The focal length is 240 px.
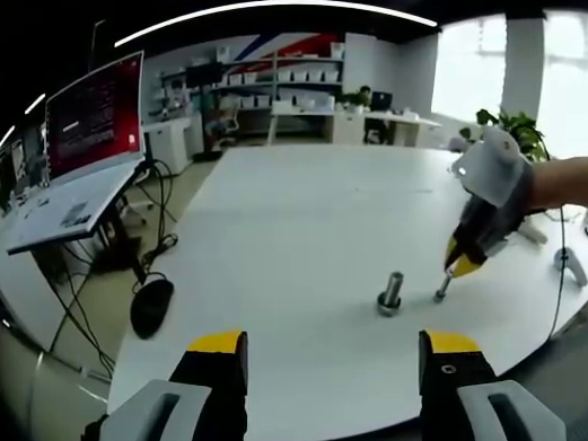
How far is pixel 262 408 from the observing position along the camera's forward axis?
0.680 ft

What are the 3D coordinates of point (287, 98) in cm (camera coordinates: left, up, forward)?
(22.3, 268.8, 482.2)

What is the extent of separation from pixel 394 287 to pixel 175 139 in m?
3.52

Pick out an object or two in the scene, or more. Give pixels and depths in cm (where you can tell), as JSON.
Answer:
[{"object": "red-lit monitor", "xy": [94, 120]}, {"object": "white table", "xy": [291, 223], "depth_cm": 53.6}, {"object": "short metal threaded stud", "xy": [391, 291], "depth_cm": 29.4}, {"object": "side desk", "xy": [54, 213]}]

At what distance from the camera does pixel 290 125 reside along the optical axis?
473.8cm

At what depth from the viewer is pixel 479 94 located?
2.31m

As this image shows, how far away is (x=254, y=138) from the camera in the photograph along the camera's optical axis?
4533 millimetres

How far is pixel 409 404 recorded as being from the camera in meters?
0.19

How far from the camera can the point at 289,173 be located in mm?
818

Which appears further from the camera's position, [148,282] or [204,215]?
[204,215]

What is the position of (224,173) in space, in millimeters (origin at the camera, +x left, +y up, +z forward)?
(265, 176, 859)

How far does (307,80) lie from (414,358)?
17.994ft

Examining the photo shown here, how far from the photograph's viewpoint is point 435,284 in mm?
348

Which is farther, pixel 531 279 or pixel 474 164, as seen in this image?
pixel 531 279

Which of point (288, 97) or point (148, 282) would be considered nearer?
point (148, 282)

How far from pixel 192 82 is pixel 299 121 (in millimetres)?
2358

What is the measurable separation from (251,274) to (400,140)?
3597 mm

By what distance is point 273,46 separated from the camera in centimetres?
445.3
